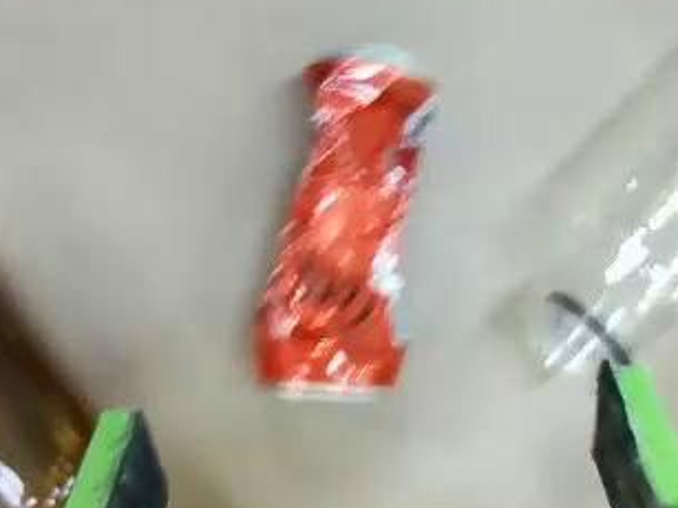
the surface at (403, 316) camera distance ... 319 mm
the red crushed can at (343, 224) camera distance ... 278 mm
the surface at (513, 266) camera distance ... 324 mm
